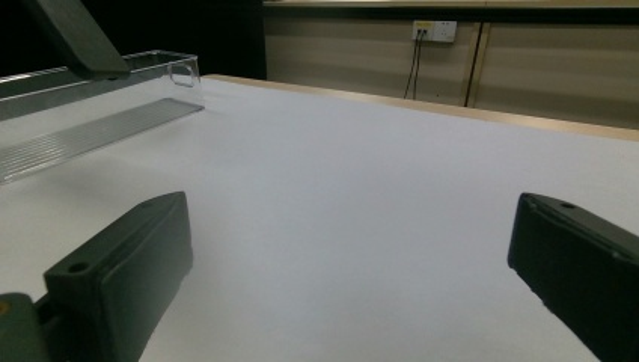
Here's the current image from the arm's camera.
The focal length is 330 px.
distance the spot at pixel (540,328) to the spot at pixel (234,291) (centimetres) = 16.3
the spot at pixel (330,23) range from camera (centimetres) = 157.9
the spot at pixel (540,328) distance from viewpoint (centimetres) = 16.3
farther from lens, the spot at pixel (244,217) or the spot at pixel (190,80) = spot at pixel (190,80)
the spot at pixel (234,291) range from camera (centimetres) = 19.1
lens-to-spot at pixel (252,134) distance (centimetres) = 38.7
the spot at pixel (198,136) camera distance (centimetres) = 38.9
